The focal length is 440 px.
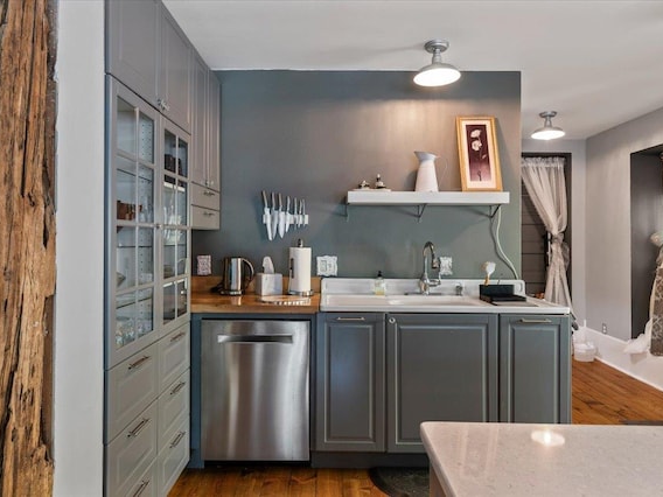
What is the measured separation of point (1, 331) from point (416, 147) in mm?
2595

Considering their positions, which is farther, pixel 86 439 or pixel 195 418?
pixel 195 418

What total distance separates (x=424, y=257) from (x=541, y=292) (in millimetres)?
2611

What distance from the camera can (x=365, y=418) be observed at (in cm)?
238

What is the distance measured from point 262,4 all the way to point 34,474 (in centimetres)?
204

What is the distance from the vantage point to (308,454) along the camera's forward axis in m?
2.40

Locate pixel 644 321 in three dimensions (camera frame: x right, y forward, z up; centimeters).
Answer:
(293, 414, -68)

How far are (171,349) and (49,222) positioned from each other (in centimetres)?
133

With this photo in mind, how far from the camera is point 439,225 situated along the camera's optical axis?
2953 mm

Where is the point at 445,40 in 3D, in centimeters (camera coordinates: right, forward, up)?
(63, 244, 115)

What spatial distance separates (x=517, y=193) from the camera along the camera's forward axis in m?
2.92

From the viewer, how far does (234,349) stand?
2363 millimetres

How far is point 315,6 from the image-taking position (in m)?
2.11

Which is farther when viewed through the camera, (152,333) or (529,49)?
(529,49)

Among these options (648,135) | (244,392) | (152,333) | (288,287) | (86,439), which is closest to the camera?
(86,439)

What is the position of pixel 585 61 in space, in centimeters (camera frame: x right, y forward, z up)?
(158, 275, 116)

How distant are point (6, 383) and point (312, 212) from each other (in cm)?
227

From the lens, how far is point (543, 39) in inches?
95.9

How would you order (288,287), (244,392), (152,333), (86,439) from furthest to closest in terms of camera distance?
(288,287), (244,392), (152,333), (86,439)

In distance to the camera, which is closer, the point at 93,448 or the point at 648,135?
the point at 93,448

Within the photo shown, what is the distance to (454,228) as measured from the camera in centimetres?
296

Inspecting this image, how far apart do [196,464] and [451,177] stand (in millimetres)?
2327

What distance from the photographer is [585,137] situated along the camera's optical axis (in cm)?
467
